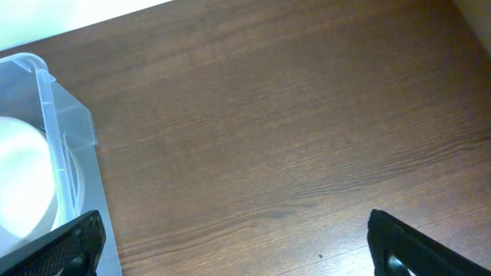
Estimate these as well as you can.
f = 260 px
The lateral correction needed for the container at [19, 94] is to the left.
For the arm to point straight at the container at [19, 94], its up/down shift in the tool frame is 2.9 cm down.
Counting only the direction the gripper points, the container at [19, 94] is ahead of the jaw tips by 26.1 cm.
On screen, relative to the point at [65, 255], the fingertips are higher.
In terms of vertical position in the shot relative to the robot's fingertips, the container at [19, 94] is further up.
